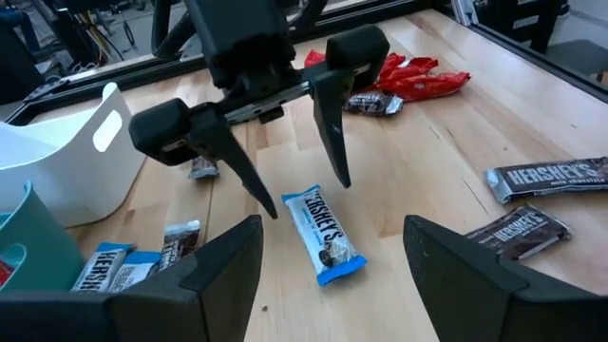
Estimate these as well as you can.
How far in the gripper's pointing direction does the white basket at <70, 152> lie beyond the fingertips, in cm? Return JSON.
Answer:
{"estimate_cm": 14.3}
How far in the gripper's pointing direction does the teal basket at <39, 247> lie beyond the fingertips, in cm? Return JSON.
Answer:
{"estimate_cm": 8.0}
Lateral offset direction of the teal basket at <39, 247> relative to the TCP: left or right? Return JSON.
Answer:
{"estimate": "left"}
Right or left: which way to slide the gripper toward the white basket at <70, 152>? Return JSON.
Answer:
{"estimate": "left"}
